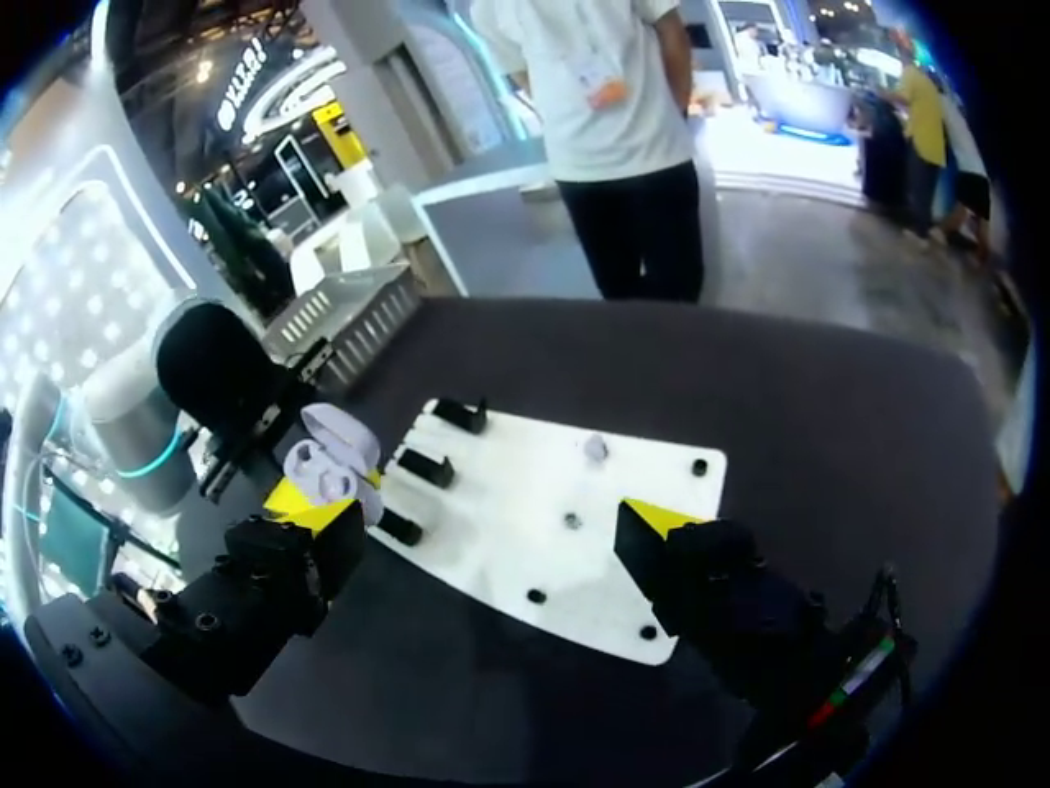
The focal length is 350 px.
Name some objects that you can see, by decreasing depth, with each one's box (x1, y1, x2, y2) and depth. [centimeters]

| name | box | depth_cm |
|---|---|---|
| gray metal basket | [262, 264, 420, 392] | 45.1 |
| white mounting board | [369, 401, 727, 665] | 24.6 |

